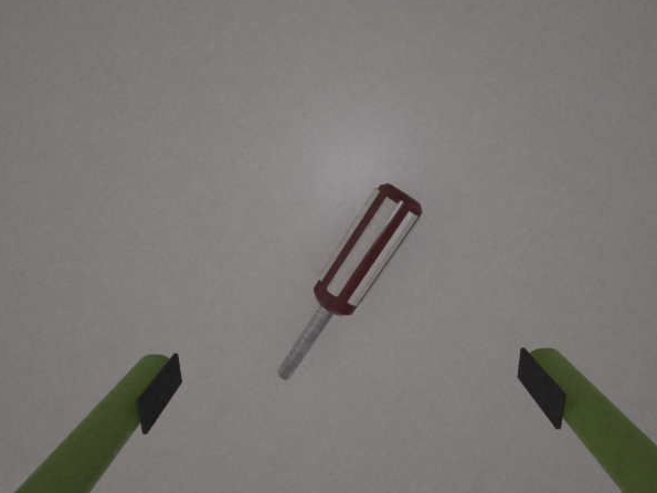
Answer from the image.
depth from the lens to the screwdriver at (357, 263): It's about 178 mm away.
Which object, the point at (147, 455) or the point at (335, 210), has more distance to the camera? The farther one is the point at (147, 455).
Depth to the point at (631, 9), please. It's about 166 mm away.
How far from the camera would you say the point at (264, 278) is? The camera is 211 mm from the point at (264, 278).
